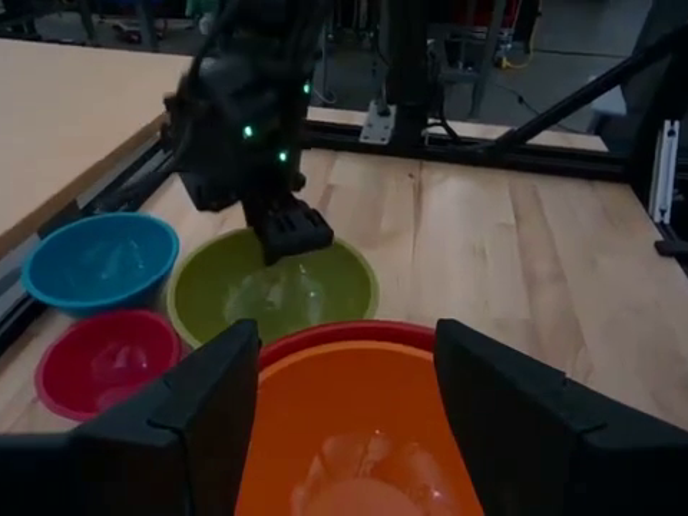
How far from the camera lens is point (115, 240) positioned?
50.8 centimetres

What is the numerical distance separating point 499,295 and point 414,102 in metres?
0.35

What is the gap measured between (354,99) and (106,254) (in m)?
2.70

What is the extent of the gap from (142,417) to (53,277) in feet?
1.59

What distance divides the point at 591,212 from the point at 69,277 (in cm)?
69.3

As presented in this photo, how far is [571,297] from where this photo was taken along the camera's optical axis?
55.1 cm

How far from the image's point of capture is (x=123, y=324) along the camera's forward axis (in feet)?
1.39

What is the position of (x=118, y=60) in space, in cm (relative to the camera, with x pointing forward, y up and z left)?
(101.5, 44.6, 51.1)

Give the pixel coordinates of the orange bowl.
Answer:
[349, 394]

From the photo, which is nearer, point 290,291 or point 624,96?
point 290,291

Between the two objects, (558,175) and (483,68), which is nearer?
(558,175)

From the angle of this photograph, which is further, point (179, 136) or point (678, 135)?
point (678, 135)

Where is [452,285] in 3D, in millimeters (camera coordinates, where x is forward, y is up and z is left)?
(555, -33, -126)

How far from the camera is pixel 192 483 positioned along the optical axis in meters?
0.06

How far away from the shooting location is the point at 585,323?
52.1 cm

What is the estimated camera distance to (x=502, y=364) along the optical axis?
0.272 feet

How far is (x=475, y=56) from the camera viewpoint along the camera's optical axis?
3.30 metres

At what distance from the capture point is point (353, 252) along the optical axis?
0.46 meters
